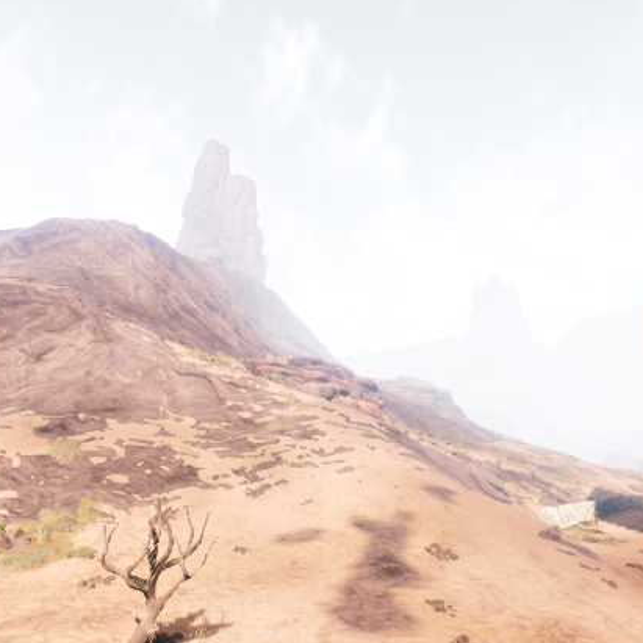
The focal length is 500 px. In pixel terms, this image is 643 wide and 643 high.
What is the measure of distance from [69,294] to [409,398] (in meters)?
53.9

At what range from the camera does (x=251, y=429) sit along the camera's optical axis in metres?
20.1

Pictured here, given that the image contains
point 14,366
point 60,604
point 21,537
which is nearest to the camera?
point 60,604

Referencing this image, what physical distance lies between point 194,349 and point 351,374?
15.1 metres

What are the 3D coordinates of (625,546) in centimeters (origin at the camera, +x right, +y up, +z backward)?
(1162, -871, -2073)

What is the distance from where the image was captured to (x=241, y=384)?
24347 mm

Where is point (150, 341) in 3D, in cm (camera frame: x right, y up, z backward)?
(-932, -112, -2647)

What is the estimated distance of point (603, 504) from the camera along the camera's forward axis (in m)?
33.6

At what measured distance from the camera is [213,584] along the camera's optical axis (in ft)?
31.1

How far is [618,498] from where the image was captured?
38999 mm

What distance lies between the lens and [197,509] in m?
14.0

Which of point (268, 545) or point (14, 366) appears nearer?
point (268, 545)

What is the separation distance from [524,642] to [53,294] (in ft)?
85.0

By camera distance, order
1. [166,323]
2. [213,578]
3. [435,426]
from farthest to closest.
[435,426], [166,323], [213,578]

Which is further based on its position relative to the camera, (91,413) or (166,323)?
(166,323)

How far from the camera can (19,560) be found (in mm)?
9725

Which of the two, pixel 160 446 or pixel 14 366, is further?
pixel 14 366

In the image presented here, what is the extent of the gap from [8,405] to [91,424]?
4359 millimetres

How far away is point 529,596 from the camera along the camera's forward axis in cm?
999

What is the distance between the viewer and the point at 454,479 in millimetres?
22358

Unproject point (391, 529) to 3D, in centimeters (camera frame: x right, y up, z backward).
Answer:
(169, -520, -1288)

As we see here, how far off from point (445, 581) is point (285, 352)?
58.0 metres

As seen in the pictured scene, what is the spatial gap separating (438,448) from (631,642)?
2853 cm
